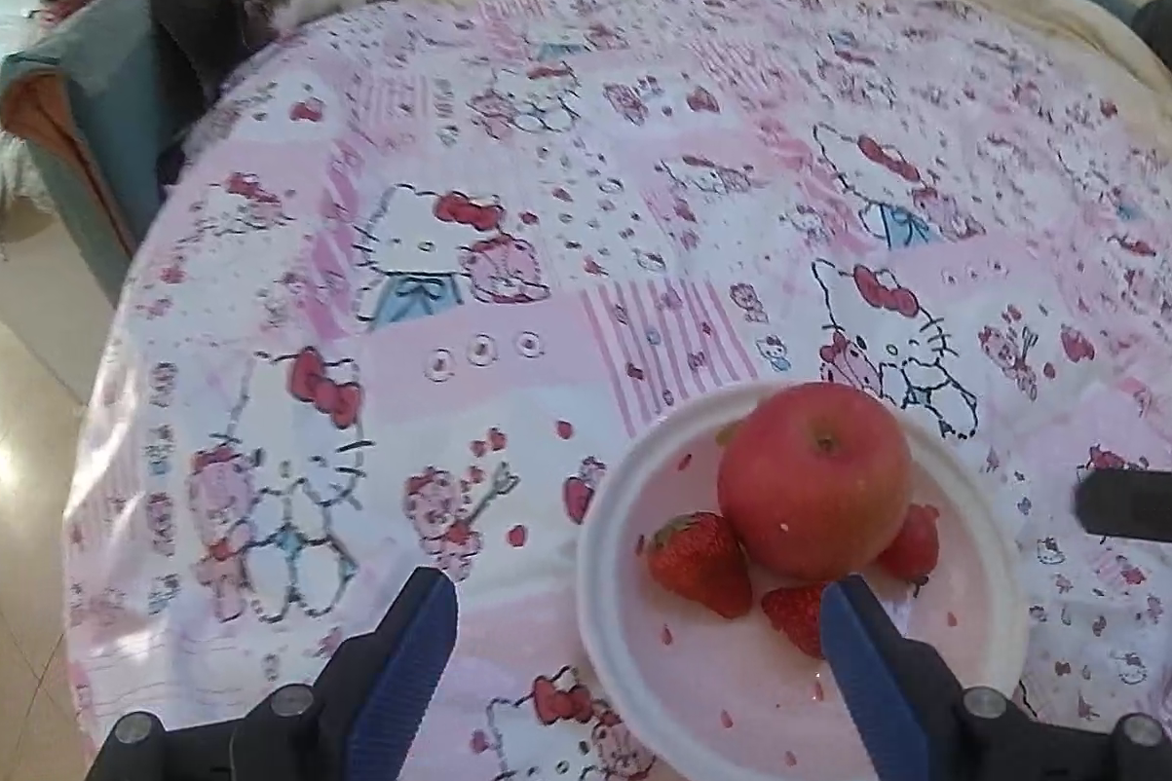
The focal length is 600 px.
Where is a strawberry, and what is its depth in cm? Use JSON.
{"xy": [694, 554], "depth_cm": 22.7}
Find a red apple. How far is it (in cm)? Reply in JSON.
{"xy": [813, 470], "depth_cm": 21.1}
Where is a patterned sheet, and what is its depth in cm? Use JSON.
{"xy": [445, 255], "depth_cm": 32.5}
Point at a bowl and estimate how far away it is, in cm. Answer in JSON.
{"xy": [748, 717], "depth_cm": 21.4}
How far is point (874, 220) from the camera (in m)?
0.38
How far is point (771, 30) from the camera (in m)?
0.56
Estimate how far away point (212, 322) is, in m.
0.26
